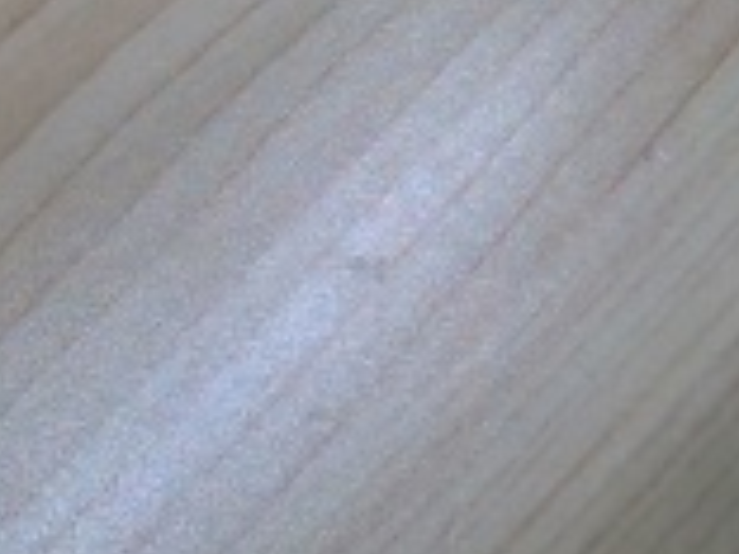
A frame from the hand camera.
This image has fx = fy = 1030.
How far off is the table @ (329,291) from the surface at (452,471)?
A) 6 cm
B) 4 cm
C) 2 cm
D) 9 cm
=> C)
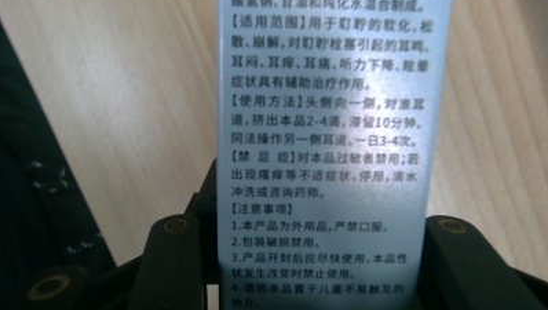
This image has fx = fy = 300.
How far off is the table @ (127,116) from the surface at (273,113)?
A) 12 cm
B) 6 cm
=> A)
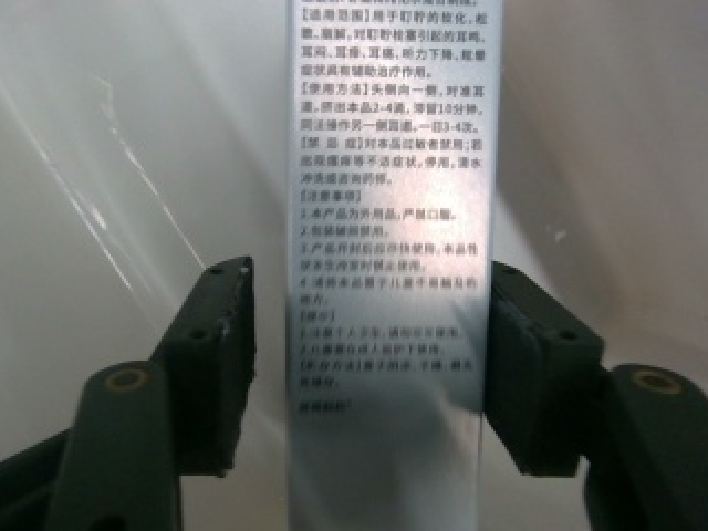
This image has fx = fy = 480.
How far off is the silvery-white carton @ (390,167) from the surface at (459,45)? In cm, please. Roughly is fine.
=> 2 cm
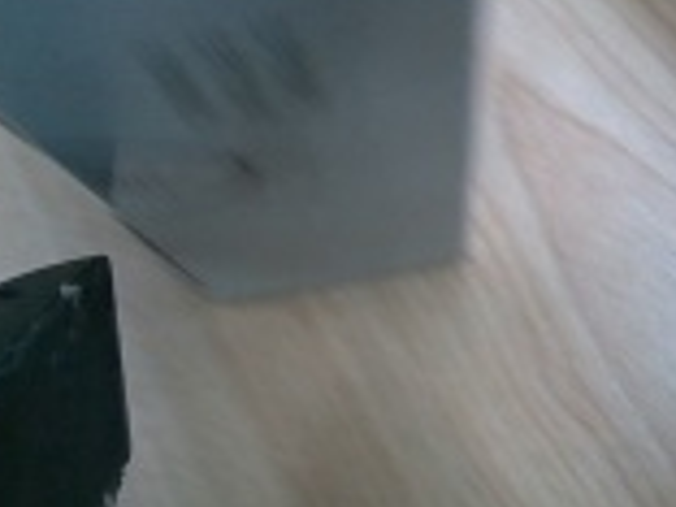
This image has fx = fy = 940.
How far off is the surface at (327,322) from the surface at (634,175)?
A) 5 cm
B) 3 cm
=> A)
